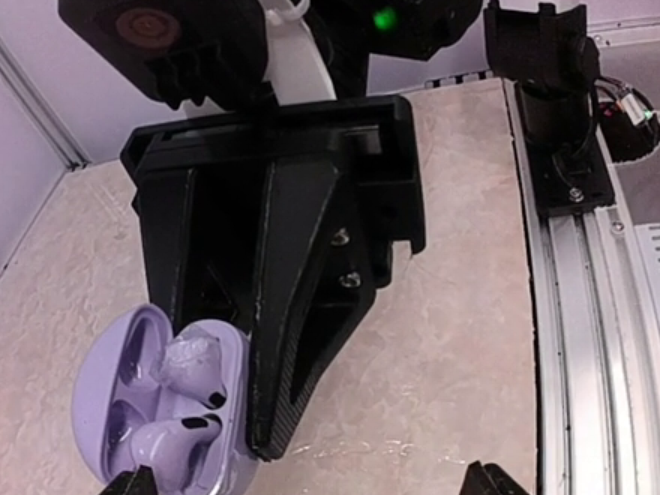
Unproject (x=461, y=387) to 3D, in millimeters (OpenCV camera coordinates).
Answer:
(91, 97, 352)

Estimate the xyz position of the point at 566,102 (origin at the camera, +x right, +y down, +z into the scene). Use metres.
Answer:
(0.200, -0.120, 0.406)

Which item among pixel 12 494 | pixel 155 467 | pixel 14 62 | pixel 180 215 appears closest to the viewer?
pixel 155 467

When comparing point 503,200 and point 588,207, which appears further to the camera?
point 503,200

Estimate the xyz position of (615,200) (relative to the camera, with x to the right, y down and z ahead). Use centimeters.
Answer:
(24.0, -3.8, 40.1)

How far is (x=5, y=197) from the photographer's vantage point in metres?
0.742

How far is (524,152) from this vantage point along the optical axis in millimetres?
481

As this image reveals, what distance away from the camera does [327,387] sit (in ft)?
1.275

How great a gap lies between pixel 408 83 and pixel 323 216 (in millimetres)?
577

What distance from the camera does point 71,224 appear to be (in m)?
0.698

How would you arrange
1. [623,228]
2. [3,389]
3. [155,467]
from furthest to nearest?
1. [3,389]
2. [623,228]
3. [155,467]

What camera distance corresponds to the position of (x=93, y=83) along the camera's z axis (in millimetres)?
768

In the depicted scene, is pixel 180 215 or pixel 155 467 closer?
pixel 155 467

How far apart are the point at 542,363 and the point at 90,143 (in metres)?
0.830

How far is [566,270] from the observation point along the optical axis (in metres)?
0.381

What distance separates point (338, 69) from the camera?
20.5 cm

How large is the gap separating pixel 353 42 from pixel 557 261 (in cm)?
25.7

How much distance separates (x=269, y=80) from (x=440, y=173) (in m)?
0.365

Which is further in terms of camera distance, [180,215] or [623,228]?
[623,228]

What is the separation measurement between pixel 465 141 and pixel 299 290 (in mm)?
428

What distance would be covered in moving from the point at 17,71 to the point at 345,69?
2.596 ft

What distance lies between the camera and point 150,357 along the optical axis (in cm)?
12.6

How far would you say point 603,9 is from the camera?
1.844 feet
